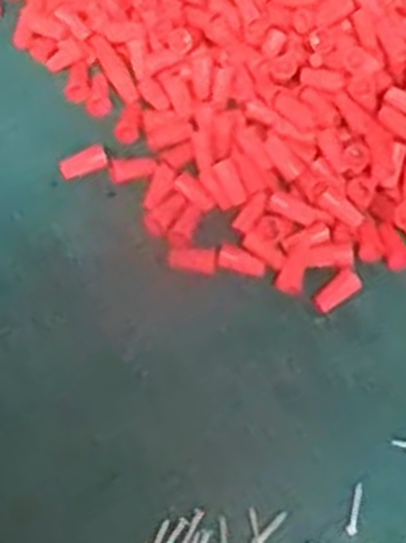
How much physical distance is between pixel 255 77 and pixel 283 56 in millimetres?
18

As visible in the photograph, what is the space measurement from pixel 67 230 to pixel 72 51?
0.108 m

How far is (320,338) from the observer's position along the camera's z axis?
0.457 metres

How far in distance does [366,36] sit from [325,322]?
0.485ft

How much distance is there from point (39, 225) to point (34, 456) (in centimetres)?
11.1

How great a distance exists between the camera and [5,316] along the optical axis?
462 mm

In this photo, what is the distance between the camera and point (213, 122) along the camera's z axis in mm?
503

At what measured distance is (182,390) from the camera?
17.54 inches

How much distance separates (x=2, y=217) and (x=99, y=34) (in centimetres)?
11.6

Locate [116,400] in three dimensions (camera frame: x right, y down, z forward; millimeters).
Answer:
(-37, 54, 443)

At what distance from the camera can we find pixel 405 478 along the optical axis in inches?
16.76

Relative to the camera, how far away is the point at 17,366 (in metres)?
0.450

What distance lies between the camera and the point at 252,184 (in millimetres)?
487

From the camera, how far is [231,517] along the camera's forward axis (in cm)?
41.5

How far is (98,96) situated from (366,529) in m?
0.249

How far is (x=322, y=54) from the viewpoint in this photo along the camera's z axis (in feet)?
1.645

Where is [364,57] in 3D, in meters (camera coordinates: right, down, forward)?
(0.080, -0.105, 0.495)

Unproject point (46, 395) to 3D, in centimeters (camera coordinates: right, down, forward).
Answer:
(-6.6, 5.2, 44.4)
